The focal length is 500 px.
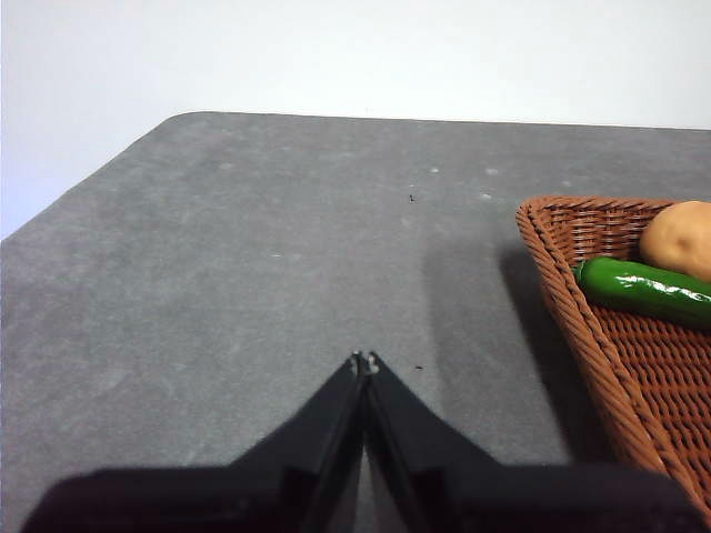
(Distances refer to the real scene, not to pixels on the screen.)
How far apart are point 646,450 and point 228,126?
668 millimetres

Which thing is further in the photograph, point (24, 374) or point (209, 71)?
point (209, 71)

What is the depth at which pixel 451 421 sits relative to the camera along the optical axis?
0.276 metres

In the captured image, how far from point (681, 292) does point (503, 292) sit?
113 mm

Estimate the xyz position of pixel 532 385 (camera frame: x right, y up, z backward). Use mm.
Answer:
(100, -70, -300)

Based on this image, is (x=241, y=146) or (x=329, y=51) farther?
(x=329, y=51)

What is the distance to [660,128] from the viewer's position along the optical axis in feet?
2.444

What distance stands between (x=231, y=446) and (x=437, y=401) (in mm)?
114

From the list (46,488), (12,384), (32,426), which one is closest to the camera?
(46,488)

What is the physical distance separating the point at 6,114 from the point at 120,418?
2.329 ft

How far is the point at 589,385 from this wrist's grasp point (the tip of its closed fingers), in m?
0.153

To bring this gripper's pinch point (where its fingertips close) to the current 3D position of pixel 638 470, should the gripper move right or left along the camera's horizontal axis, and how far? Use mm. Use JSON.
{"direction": "right", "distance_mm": 31}

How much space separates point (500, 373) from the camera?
308 millimetres

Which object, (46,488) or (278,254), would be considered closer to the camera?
(46,488)

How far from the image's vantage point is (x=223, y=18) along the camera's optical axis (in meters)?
0.691

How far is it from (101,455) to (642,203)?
0.378 m

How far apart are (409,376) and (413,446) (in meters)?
0.223

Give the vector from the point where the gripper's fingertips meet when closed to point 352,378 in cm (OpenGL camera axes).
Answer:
(-0.2, 0.2, 1.9)

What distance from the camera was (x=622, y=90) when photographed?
0.726 m

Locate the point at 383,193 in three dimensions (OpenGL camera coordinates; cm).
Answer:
(2.1, 7.7, -53.0)

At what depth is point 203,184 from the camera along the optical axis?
53.9 centimetres

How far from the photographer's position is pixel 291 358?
1.033ft

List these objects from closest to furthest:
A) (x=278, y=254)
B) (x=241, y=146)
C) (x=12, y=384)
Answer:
(x=12, y=384) → (x=278, y=254) → (x=241, y=146)

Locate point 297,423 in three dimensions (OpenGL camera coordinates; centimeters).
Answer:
(-1.2, -2.9, -9.3)

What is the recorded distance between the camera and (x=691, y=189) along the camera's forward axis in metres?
0.552

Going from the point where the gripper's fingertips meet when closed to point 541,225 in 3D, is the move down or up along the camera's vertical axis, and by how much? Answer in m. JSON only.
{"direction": "up", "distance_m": 0.054}

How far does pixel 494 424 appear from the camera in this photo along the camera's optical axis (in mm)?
275
